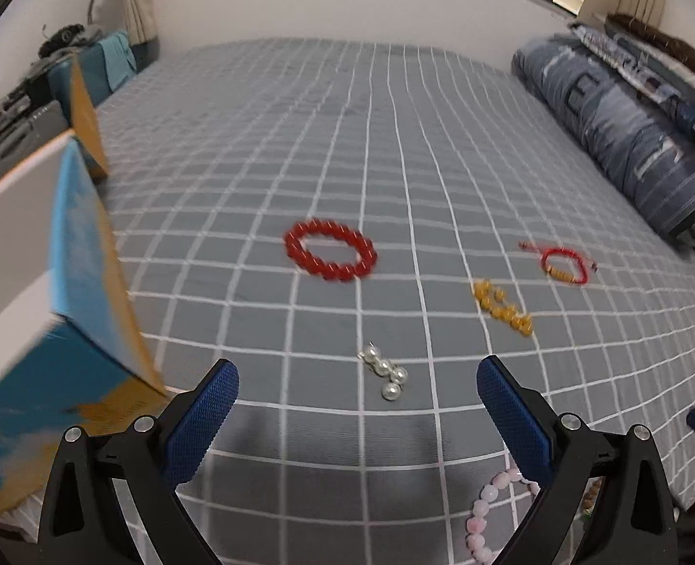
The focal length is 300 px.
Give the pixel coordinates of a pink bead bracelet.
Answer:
(486, 515)

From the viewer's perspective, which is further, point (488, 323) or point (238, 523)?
point (488, 323)

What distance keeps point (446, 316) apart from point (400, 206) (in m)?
0.140

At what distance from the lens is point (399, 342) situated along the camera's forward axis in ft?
0.675

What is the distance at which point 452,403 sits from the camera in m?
0.180

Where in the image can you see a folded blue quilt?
[648, 128]

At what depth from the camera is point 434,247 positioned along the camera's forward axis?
0.269 meters

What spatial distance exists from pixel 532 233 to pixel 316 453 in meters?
0.323

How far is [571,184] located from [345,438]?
0.572 meters

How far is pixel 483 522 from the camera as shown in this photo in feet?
0.404

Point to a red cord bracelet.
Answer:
[563, 264]

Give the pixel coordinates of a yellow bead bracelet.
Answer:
(502, 308)

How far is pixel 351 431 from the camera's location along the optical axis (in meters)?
0.168

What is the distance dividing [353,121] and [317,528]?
1.756ft

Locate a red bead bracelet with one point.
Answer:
(329, 250)

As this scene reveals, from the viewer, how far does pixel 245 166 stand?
341 mm

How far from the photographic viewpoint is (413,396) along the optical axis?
18.3 centimetres

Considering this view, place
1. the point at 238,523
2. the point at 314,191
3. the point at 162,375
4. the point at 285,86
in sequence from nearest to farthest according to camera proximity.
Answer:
the point at 238,523 < the point at 162,375 < the point at 314,191 < the point at 285,86

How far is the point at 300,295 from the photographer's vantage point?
225 millimetres

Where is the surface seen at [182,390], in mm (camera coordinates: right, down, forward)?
(-114, 74, 173)

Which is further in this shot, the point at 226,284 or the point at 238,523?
the point at 226,284

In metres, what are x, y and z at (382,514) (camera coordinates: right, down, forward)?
(0.020, 0.137, 0.135)
